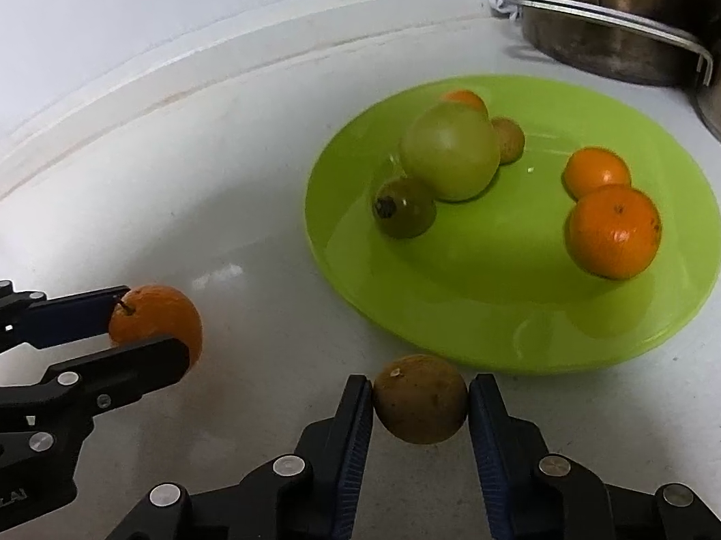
i wonder if the small dark green fruit @ (404, 206) is wider than 63 millimetres
Answer yes or no.
No
Estimate the distance that separates the small dark green fruit @ (404, 206) and the green plate @ (680, 296).
The vector from the small dark green fruit @ (404, 206) to the green plate @ (680, 296) has a length of 128 millimetres.
Measured side to side, is the large green fruit @ (449, 151) larger than 31 millimetres? Answer yes or no.
Yes
Which one is more in the foreground, the small brown fruit @ (420, 408) or the large green fruit @ (449, 151)?
Of the small brown fruit @ (420, 408) and the large green fruit @ (449, 151), the shallower in depth is the small brown fruit.
Checking: how far is the green plate @ (680, 296) from my camera right now?
From the viewpoint of this photo, the green plate @ (680, 296) is 154 millimetres away.
